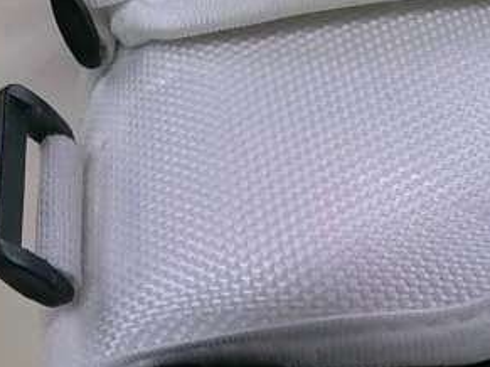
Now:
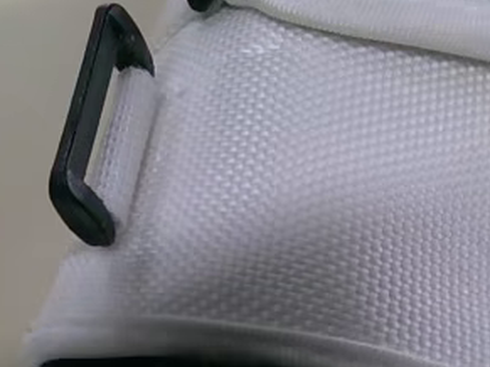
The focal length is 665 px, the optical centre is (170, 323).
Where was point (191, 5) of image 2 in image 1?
[85, 66]
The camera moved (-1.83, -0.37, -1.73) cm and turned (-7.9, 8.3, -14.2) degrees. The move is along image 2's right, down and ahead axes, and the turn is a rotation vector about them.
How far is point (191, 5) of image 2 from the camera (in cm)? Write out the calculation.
Match in image 1: (85, 66)
Lens distortion: small
With the camera's turn undone = (85, 66) rotated by (7.9, -8.3, 14.2) degrees = (61, -80)
Disparity in x = 61 - 191 = -130 px
Pixels from centre = 61 - 170 = -109 px
Depth = (focal length × move right - pixels from centre × move ahead) / disparity = (665 × (-1.83) - (-109) × (-1.73)) / (-130) = (-1216.95 - 188.57) / (-130) = -1405.52 / (-130) = 10.8 cm
